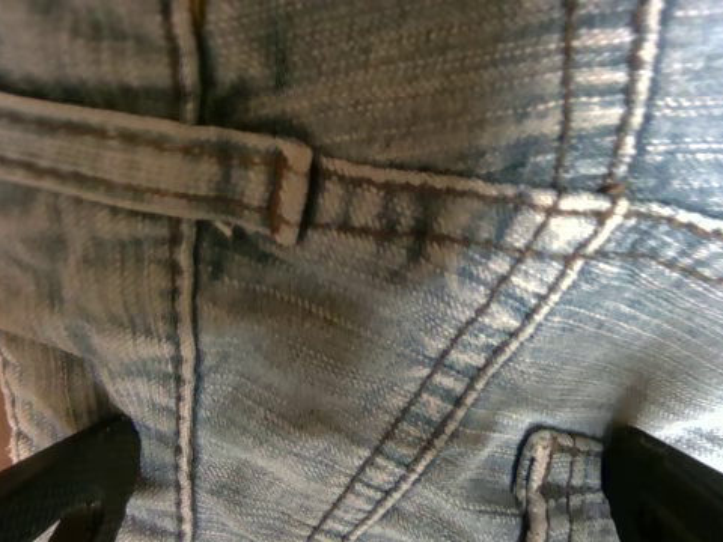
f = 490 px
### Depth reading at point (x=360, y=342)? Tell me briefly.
From where the picture was taken, point (x=360, y=342) is about 3.3 in away.

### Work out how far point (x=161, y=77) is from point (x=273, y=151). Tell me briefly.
Going straight from point (x=161, y=77) to point (x=273, y=151) covers 0.8 in.

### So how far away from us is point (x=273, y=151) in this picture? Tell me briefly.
From the lens, point (x=273, y=151) is about 2.9 in away.

